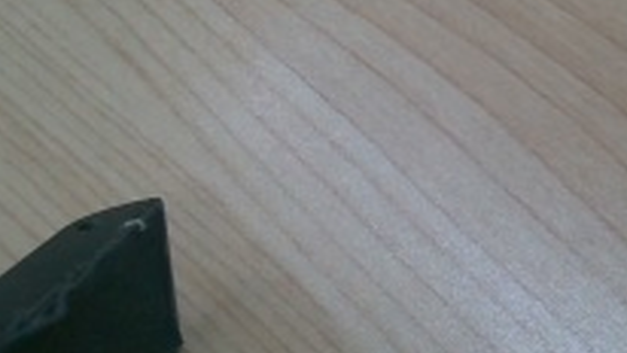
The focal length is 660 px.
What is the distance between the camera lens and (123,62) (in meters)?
0.131

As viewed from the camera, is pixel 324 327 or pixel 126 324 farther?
pixel 324 327

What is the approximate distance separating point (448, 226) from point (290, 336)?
1.18 inches

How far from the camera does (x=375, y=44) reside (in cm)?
12.4

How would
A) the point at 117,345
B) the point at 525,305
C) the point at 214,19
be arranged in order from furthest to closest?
1. the point at 214,19
2. the point at 525,305
3. the point at 117,345

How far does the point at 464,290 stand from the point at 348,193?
0.083 ft

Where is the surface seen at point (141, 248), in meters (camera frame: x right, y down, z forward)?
(-0.020, 0.008, 0.082)

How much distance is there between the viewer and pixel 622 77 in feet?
0.369

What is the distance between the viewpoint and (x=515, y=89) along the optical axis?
11.5 centimetres

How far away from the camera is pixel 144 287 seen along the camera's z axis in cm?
8.2

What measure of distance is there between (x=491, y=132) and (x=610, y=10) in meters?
0.036

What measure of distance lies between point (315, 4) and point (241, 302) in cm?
6.0

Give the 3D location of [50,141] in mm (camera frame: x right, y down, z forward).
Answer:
(-45, -6, 125)

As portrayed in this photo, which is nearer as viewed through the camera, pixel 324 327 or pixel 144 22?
pixel 324 327

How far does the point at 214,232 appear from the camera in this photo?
0.364 feet

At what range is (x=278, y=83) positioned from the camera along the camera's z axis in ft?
0.403

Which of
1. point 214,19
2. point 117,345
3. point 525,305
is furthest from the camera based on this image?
point 214,19

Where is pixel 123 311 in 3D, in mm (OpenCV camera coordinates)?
(-21, 15, 77)

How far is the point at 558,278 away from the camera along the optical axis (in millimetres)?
98

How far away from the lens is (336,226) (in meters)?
0.108

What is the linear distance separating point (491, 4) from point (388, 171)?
0.136ft

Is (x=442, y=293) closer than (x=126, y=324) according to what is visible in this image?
No

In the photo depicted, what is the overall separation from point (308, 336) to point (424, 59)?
0.054m
